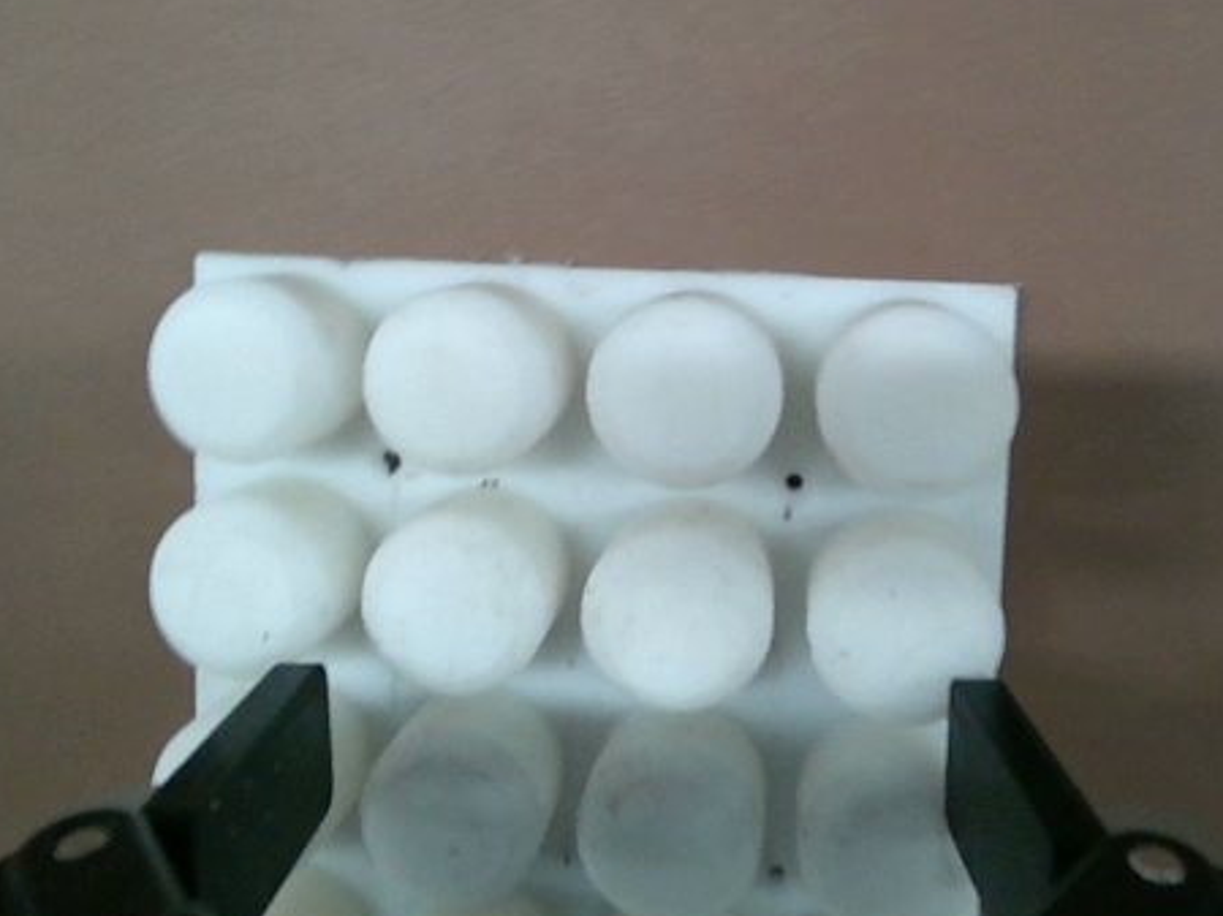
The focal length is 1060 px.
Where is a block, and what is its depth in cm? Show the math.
Position in the image: (634, 550)
Endpoints: (150, 600), (1003, 628)
Size in pixels = √((1003 - 150)² + (628 - 600)²) = 853 px
Physical size ≈ 11.7 cm
Depth = focal length · physical size / size in pixels = 1060 · 11.7 / 853 = 14.5 cm
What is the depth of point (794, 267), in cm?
16.7
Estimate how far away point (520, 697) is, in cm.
15.7
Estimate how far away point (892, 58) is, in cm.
16.4
